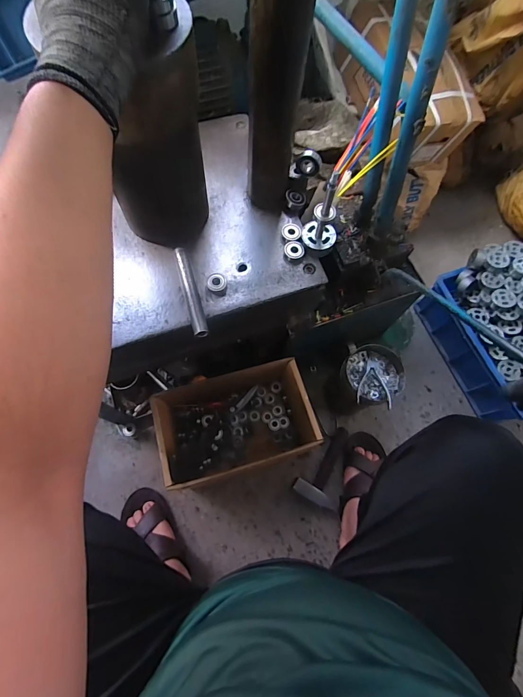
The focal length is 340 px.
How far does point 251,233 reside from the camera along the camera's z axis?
0.550m

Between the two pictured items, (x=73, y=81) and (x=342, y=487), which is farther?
(x=342, y=487)

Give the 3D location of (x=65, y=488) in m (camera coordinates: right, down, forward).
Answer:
(-0.107, 0.076, 0.187)

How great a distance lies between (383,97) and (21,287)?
529mm

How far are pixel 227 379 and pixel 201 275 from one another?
1.025 ft

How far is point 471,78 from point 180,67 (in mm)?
1010

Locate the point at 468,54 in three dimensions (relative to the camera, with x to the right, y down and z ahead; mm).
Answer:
(540, -768, 894)

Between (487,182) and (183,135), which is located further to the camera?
(487,182)

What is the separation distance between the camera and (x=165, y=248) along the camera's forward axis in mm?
529

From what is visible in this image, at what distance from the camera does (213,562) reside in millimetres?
781

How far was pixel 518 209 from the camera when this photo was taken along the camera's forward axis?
3.531 ft

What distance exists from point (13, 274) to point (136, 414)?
726mm

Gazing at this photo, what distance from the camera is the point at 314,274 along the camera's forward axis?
1.732ft

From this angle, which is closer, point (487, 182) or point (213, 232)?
point (213, 232)

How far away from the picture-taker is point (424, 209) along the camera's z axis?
3.494ft

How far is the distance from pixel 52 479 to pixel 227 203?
49.7 centimetres

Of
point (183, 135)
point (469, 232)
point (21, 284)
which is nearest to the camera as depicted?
point (21, 284)

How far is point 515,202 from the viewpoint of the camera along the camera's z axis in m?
1.086

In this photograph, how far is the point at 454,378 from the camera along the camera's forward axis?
3.212ft

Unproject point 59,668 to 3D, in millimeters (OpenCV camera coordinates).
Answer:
(-90, 142, 152)

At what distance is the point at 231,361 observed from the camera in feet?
2.607

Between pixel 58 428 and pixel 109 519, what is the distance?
0.332 metres

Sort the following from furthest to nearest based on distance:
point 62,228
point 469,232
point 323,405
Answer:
point 469,232, point 323,405, point 62,228
